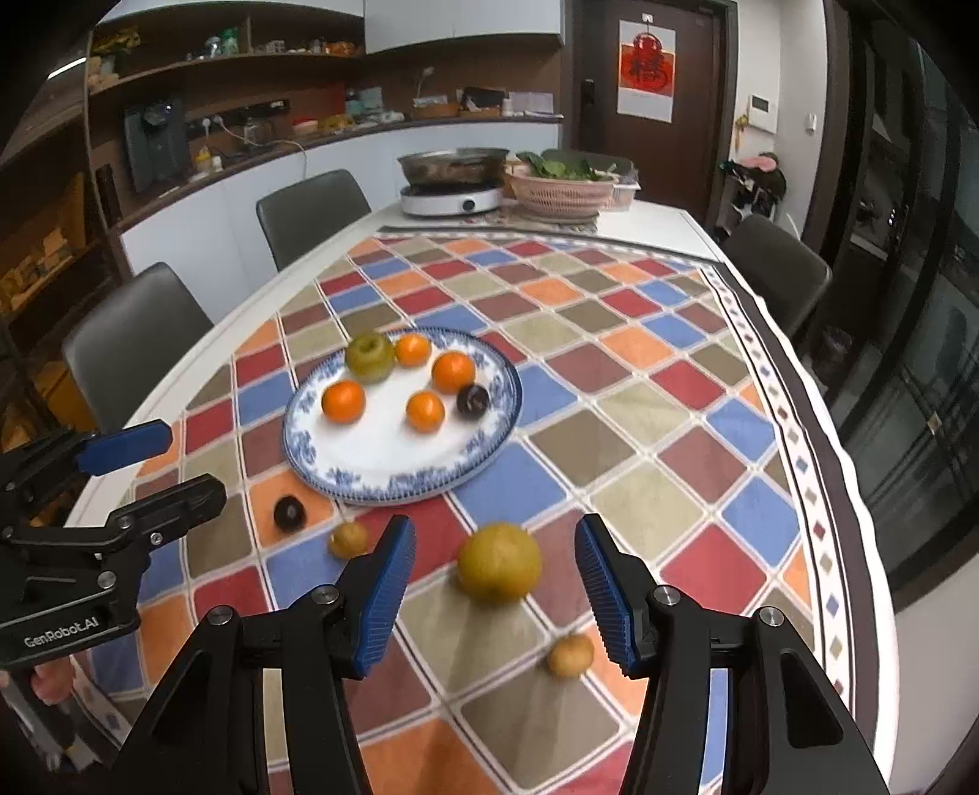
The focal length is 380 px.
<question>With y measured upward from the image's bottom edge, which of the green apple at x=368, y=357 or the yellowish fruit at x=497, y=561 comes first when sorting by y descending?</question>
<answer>the green apple</answer>
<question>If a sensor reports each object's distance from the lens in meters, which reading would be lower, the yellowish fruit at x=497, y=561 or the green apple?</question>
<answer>the yellowish fruit</answer>
